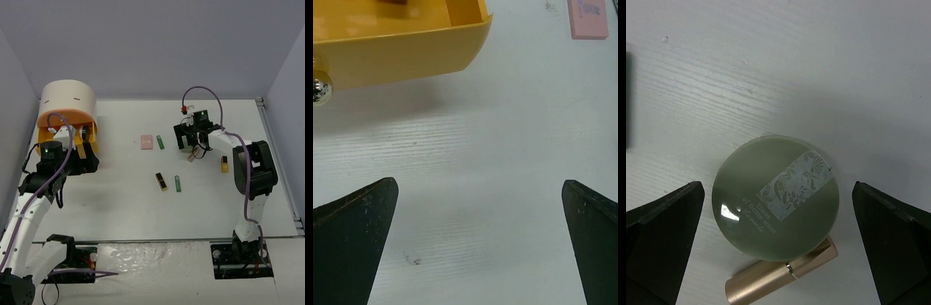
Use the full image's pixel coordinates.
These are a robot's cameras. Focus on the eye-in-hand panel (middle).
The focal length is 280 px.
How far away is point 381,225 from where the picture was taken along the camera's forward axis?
13.4 cm

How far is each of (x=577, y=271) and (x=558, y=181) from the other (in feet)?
0.382

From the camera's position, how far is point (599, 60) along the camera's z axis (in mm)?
368

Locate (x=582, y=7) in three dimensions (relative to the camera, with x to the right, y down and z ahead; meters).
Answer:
(0.157, -0.194, 0.360)

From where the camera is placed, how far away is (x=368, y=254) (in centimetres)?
12.1

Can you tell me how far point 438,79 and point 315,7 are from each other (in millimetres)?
140

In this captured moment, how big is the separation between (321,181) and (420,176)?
0.099 meters

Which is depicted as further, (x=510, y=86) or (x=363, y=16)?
(x=510, y=86)

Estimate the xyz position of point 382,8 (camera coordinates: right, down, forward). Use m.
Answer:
(-0.063, -0.111, 0.222)

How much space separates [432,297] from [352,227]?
9.58 inches

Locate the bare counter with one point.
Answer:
(500, 119)

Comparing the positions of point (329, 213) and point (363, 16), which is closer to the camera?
point (329, 213)

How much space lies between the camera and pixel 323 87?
6.93 inches

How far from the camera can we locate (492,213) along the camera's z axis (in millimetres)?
328

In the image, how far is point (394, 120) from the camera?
0.316m

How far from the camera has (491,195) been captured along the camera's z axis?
33.0cm

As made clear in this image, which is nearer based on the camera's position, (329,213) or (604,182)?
(329,213)

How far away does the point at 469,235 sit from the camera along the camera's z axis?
322 millimetres

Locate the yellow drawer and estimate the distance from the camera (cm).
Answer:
(371, 40), 15.8 cm
